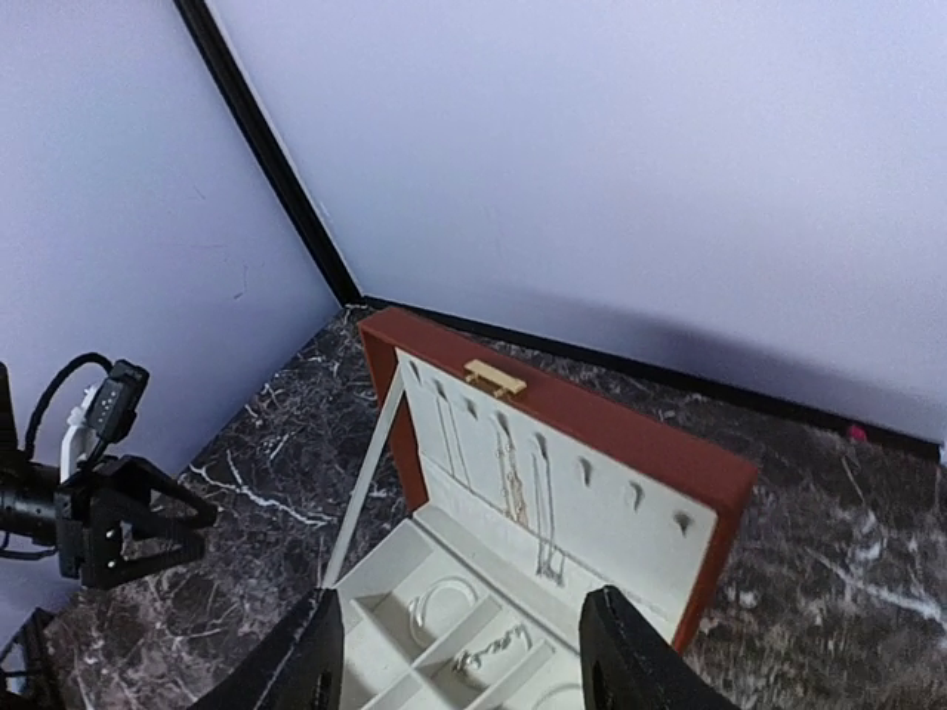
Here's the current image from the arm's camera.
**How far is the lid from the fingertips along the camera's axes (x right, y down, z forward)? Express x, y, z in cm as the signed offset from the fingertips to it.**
6.0, 1.3, 13.2

